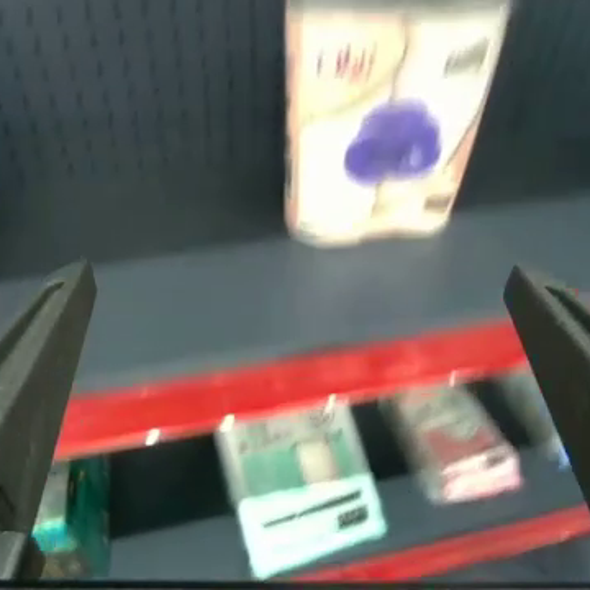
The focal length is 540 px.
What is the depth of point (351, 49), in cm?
36.7
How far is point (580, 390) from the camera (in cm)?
10.0
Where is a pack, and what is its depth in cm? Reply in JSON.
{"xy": [390, 122], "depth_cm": 40.6}
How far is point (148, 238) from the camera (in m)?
0.490
